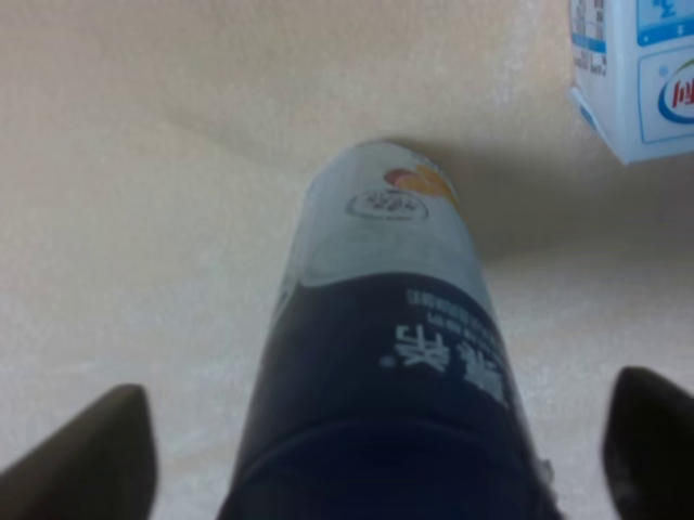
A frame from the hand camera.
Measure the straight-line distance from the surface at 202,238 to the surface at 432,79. roughly 92 mm
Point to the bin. not in view
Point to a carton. 640,77
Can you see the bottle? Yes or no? yes
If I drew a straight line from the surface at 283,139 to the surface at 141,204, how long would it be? roughly 53 mm
